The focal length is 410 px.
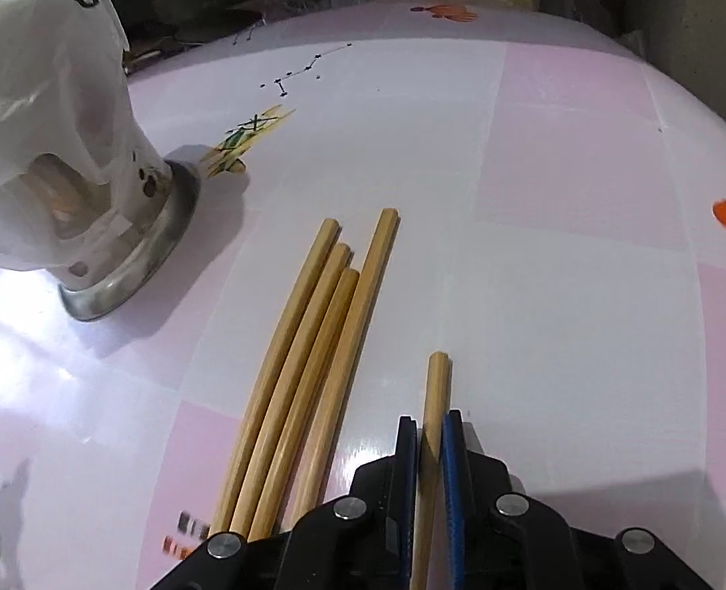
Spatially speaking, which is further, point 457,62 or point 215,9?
point 215,9

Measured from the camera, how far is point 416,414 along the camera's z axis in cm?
12.9

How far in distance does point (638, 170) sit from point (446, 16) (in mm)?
218

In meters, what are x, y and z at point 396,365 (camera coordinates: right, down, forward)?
(0.012, 0.024, 0.139)

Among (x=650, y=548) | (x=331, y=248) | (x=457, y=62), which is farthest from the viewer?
(x=457, y=62)

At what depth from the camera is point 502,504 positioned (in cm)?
7.2

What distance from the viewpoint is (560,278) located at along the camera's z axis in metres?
0.14

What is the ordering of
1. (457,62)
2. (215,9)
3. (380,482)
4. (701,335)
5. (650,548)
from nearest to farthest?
(650,548), (380,482), (701,335), (457,62), (215,9)

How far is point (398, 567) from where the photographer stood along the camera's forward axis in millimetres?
60

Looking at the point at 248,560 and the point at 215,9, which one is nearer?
the point at 248,560

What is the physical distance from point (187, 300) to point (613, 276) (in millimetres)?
184

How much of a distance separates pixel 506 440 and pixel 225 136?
24.7 centimetres

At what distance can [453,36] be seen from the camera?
0.26 meters

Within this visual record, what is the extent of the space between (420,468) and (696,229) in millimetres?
156

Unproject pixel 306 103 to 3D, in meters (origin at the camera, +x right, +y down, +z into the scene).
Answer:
(-0.040, -0.125, 0.247)

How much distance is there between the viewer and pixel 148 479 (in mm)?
140

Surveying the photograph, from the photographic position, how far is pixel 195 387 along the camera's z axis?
156 mm

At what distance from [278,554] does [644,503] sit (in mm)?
108

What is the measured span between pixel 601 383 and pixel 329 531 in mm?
100

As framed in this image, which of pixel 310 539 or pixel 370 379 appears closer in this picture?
pixel 310 539

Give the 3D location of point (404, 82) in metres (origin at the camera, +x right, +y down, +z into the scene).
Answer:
(0.022, -0.135, 0.234)

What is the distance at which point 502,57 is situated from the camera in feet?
0.77

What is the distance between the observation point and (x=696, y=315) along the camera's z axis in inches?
4.62
